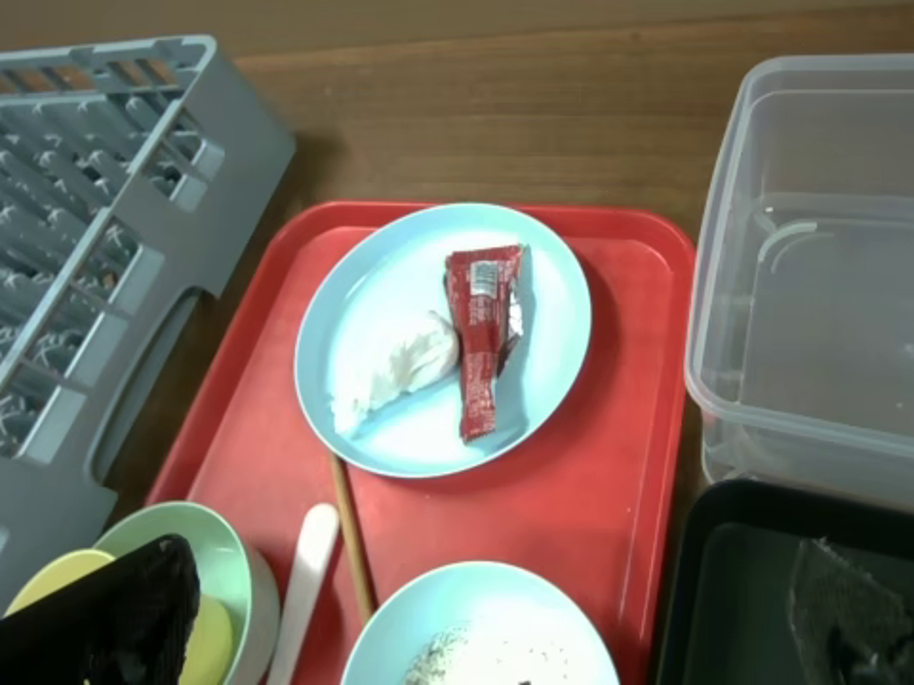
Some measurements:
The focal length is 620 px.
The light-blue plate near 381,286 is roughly 0.184 metres across.
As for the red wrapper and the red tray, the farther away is the red wrapper.
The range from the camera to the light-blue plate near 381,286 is 0.414 metres.
